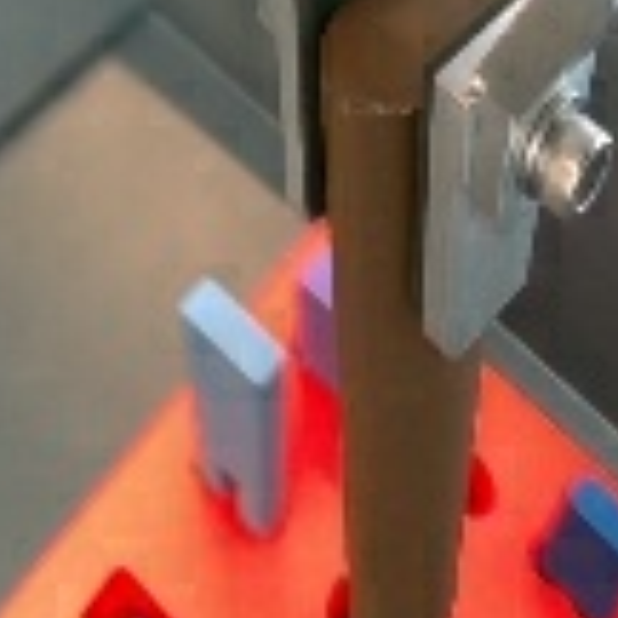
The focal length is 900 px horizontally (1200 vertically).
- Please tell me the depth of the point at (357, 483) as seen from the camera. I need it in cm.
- I'd say 19.0 cm.
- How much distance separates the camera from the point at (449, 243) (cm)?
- The depth is 13.1 cm.
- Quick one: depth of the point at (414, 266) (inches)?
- The point at (414, 266) sits about 5.8 in away.
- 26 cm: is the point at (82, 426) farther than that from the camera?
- yes
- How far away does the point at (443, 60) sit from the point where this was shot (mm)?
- Estimated at 128 mm.
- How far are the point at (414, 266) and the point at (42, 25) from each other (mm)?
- Close to 485 mm.
